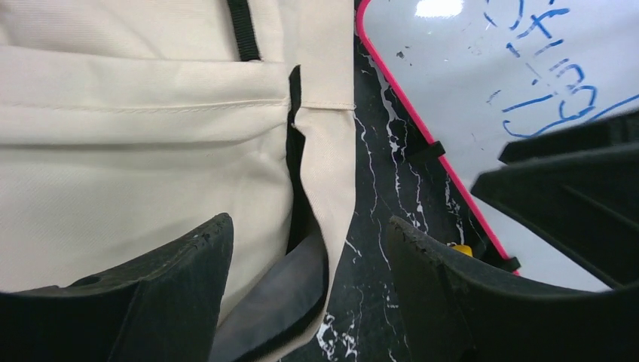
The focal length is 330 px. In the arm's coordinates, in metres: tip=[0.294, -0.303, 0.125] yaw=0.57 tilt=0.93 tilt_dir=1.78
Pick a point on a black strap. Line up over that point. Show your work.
Black strap: at (247, 50)
Spot straight below the gripper: (266, 209)
Error right in the picture ≈ -0.023 m
Error up in the picture ≈ 0.080 m
Picture right, in the arm's axes = (cos(yaw), sin(yaw)) = (cos(0.57), sin(0.57)) = (0.842, 0.540)
Picture up, in the arm's axes = (-sin(yaw), cos(yaw)) = (-0.540, 0.842)
Move = error right × picture right + error up × picture up = -0.023 × (0.842, 0.540) + 0.080 × (-0.540, 0.842) = (-0.063, 0.055) m
Target = tip + move = (0.294, -0.303) + (-0.063, 0.055) = (0.231, -0.248) m
Length of the move = √((-0.063)² + 0.055²) = 0.084 m
Lined up before moving (within 0.02 m)? 0.084 ≥ 0.02, so no
